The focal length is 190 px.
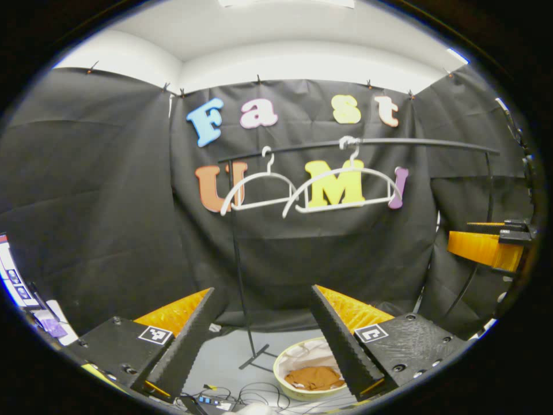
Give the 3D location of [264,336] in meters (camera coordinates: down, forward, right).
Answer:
(1.060, 1.031, -0.077)

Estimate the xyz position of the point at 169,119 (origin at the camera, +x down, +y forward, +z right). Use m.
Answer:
(-0.640, 0.899, -0.667)

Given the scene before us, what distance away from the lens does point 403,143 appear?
0.335 meters

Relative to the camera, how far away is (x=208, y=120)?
94.4cm

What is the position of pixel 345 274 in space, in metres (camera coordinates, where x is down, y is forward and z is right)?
(0.455, 1.010, 0.422)

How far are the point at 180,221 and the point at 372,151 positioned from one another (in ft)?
4.039

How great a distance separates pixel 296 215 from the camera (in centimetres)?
98.6

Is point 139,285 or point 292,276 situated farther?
point 292,276

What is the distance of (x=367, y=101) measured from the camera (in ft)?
2.887

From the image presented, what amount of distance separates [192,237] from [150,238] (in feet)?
1.015

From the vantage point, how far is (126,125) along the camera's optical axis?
60.0 centimetres

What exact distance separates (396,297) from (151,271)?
1555 millimetres

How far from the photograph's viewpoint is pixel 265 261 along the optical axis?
103.1cm

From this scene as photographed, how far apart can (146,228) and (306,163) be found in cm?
91.5

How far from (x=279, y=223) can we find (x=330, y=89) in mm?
994

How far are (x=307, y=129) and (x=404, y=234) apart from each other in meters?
0.914

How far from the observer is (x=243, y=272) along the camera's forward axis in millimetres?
1052

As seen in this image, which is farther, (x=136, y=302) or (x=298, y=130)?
(x=298, y=130)

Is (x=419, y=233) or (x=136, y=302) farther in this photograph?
(x=419, y=233)

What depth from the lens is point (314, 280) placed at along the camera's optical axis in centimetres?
103.0

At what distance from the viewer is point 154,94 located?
728mm
